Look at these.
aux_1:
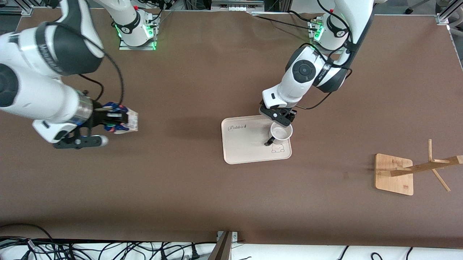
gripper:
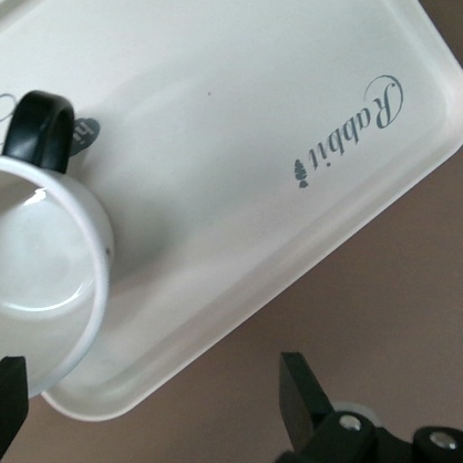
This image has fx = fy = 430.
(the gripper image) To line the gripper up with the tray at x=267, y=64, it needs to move 59 mm to the right.
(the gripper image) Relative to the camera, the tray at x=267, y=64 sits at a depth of 249 mm.
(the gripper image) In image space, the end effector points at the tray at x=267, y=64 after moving up.
